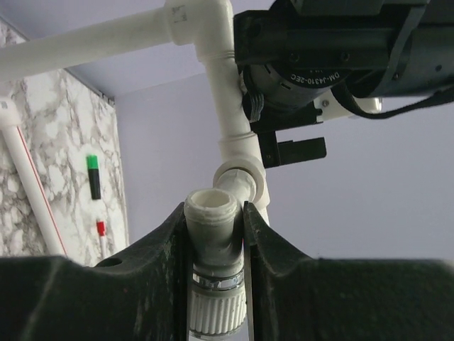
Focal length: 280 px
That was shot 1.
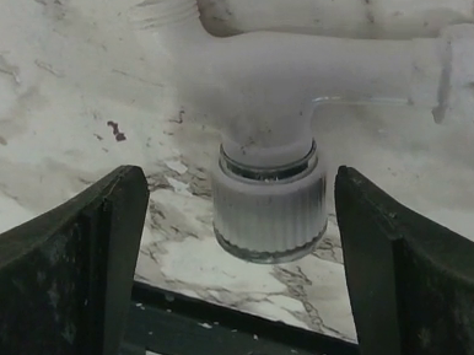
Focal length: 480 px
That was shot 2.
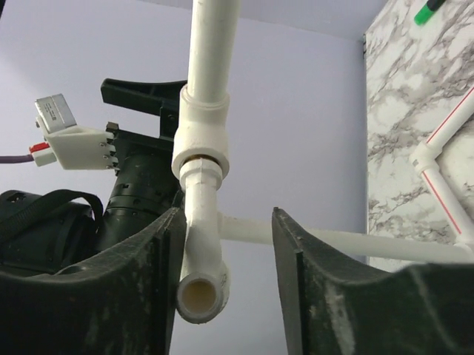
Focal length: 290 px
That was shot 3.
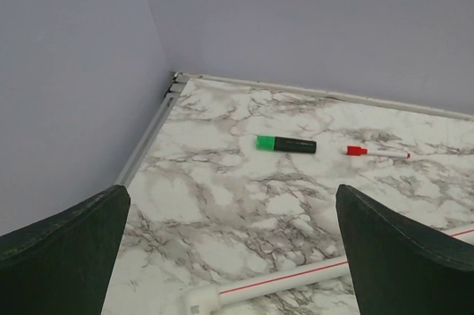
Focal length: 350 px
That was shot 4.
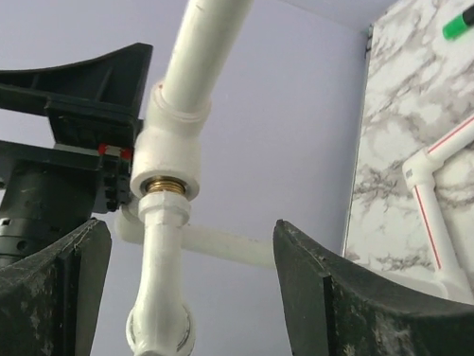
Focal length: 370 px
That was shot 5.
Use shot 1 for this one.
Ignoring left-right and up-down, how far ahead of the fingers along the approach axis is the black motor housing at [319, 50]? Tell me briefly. Approx. 63 mm.
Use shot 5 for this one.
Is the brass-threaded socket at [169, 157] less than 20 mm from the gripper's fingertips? no
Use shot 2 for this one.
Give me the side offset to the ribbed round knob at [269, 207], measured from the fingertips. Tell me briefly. It's 9 mm right.
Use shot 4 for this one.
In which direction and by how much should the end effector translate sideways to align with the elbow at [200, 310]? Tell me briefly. Probably 52 mm left.
